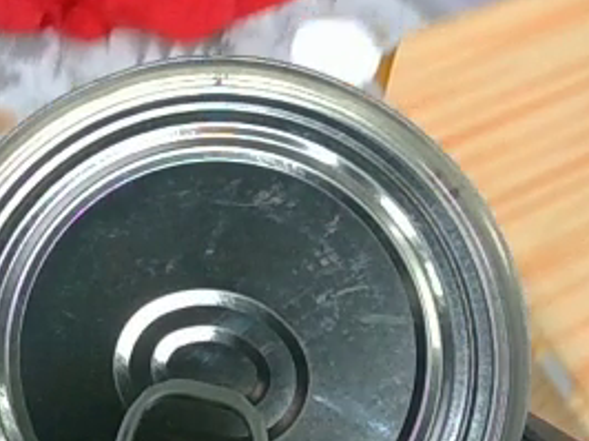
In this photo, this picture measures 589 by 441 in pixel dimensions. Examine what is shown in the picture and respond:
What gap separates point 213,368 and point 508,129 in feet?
0.90

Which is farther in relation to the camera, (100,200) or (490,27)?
(490,27)

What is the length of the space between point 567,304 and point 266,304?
0.24 metres

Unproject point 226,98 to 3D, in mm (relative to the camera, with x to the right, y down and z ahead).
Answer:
(-9, -15, 109)

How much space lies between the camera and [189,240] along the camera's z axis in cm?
10.8

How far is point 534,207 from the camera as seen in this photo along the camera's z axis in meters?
0.34

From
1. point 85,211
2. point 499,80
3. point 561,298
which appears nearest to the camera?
point 85,211

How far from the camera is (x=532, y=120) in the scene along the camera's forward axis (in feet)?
1.19

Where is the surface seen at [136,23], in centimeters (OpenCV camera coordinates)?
(-13.6, -16.7, 74.3)

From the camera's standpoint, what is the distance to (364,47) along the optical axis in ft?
1.17

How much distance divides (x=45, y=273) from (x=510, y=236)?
25.3 cm

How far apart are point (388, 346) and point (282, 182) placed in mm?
24

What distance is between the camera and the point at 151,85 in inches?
4.25

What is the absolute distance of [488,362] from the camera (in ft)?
0.36

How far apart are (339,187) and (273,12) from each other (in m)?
0.71

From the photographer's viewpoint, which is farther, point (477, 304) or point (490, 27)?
point (490, 27)

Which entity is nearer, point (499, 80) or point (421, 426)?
point (421, 426)

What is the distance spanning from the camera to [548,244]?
33.5cm

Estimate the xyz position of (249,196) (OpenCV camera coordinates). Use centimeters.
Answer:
(-0.6, -0.3, 10.8)

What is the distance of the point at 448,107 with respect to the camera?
35.6cm

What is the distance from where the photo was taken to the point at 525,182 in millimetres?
348

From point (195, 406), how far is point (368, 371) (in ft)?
0.07

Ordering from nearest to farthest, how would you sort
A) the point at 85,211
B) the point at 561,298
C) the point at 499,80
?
the point at 85,211 < the point at 561,298 < the point at 499,80
